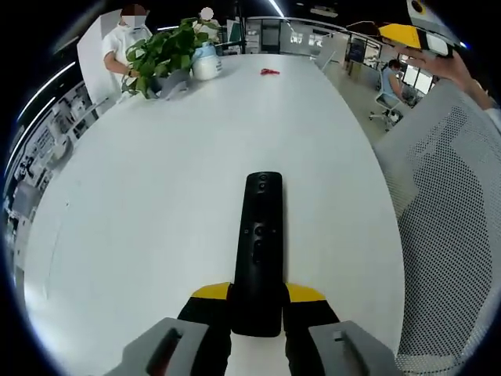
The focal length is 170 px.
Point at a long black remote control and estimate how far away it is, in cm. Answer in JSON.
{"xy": [256, 293], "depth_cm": 9.8}
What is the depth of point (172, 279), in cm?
12.6
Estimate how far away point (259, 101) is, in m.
0.308
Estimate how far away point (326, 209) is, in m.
0.163
